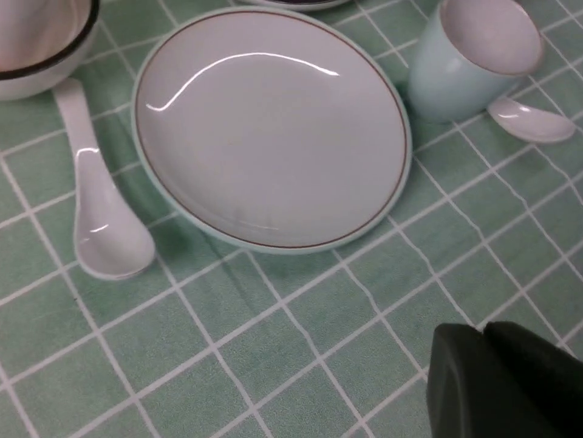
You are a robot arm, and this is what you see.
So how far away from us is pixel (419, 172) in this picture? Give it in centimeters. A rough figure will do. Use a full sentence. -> Pixel (419, 172) lies at roughly 39 cm from the camera.
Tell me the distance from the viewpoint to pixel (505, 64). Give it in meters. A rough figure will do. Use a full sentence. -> The camera is separated from pixel (505, 64) by 0.37 m.
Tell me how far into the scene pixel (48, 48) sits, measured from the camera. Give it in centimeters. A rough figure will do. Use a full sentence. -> From where the picture was taken, pixel (48, 48) is about 29 cm away.
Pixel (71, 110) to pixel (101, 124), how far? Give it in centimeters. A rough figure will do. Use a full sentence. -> The vector from pixel (71, 110) to pixel (101, 124) has a length of 2 cm.
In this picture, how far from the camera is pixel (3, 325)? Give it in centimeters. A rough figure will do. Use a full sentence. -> Measured from the camera, pixel (3, 325) is 27 cm away.
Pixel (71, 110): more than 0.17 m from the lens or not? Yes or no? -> yes
